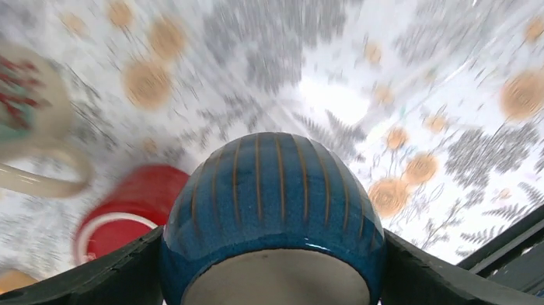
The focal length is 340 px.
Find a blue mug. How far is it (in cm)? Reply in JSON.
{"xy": [271, 209], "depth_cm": 9.8}
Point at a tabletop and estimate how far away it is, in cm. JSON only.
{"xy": [443, 93], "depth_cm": 28.8}
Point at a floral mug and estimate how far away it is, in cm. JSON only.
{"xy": [0, 101], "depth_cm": 21.1}
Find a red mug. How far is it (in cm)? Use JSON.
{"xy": [128, 213], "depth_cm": 22.5}
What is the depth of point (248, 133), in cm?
29.4
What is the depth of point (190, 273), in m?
0.097
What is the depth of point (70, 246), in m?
0.327
